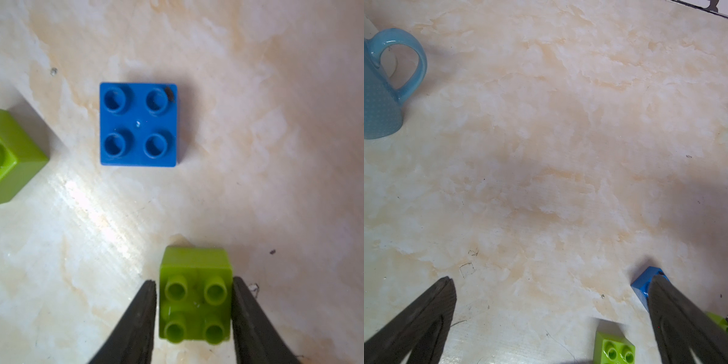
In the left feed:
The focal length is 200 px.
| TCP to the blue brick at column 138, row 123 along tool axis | 0.9 in |
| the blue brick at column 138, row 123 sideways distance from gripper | Left 0.9 in |
